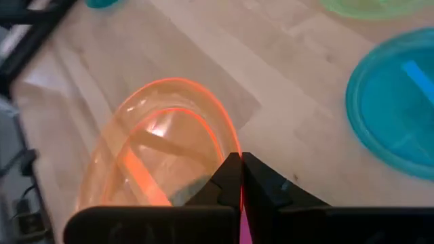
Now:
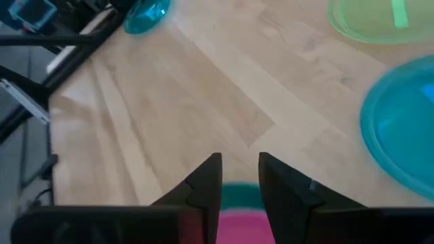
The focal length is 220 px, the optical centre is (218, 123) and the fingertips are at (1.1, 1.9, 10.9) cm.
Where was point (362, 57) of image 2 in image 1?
[347, 33]
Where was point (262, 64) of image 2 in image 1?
[244, 40]
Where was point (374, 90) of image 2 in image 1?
[358, 69]
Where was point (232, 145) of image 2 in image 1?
[219, 130]
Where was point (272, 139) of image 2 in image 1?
[260, 122]
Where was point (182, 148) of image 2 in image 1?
[168, 135]
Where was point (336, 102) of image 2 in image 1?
[322, 81]
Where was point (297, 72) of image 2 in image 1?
[282, 49]
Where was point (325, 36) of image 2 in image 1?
[309, 9]
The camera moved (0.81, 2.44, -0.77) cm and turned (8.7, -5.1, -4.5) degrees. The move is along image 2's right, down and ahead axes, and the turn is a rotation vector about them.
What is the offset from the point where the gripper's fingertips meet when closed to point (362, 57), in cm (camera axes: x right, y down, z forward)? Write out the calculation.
In image 1: (347, 33)
Lens distortion: small
Corrected for the turn = (347, 33) rotated by (-8.7, 5.1, 4.5) degrees = (374, 77)
Parallax in y = 77 - 57 = 20 px
Pixels from centre = 77 - 123 = -46 px
Depth = (focal length * move down - pixels from centre * move ahead) / parallax = (220 * 2.44 - (-46) * (-0.77)) / 20 = (536.8 - 35.42) / 20 = 501.38 / 20 = 25.1 cm
Right of the camera: about 16.6 cm
Down from the camera: about -7.6 cm
Offset = (right, down, depth) - fingertips = (16.6, -7.6, 25.1) - (1.1, 1.9, 10.9) = (15.5, -9.5, 14.2) cm
Would the fingertips close on that exact spot? no
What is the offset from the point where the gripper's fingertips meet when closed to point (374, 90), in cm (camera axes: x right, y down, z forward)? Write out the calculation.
In image 1: (358, 69)
Lens distortion: small
Corrected for the turn = (358, 69) rotated by (-8.7, 5.1, 4.5) degrees = (386, 113)
Parallax in y = 113 - 90 = 23 px
Pixels from centre = 113 - 123 = -10 px
Depth = (focal length * move down - pixels from centre * move ahead) / parallax = (220 * 2.44 - (-10) * (-0.77)) / 23 = (536.8 - 7.7) / 23 = 529.1 / 23 = 23.0 cm
Right of the camera: about 16.5 cm
Down from the camera: about -3.4 cm
Offset = (right, down, depth) - fingertips = (16.5, -3.4, 23.0) - (1.1, 1.9, 10.9) = (15.4, -5.3, 12.1) cm
Would the fingertips close on that exact spot? no
